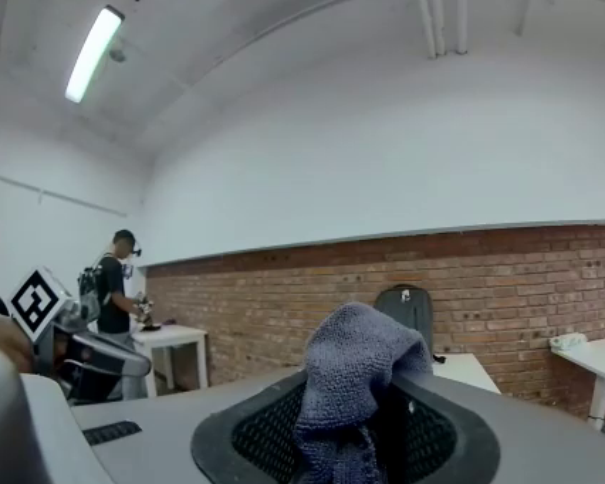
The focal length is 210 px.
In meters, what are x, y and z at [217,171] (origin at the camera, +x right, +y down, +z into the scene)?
(-0.794, -0.660, 1.976)

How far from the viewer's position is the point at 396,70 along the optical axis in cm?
121.0

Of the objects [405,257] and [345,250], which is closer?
[405,257]

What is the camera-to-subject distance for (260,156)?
168.6cm

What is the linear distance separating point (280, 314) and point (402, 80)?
1.819 meters

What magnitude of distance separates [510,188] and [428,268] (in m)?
0.613

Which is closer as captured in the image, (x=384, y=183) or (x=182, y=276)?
(x=384, y=183)

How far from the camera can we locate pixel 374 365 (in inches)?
2.81

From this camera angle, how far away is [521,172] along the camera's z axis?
0.725m

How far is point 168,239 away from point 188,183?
0.635 metres

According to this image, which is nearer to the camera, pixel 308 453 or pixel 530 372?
pixel 308 453

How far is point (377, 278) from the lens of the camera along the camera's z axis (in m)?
1.170

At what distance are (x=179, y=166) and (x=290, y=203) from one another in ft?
6.255

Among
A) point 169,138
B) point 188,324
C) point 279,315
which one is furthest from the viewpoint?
point 169,138

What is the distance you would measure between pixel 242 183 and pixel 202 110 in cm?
138.1

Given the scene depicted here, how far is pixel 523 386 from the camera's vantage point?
1.920 ft

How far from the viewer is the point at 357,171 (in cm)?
121.6

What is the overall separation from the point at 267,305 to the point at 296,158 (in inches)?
42.06

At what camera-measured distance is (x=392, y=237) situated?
1.174m

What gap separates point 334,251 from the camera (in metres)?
1.355

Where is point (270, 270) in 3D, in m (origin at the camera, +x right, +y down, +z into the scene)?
(-0.239, 0.208, 1.600)

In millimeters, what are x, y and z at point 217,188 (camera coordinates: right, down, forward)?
(-759, -483, 1913)

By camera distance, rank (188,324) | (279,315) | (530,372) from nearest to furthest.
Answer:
(530,372), (279,315), (188,324)
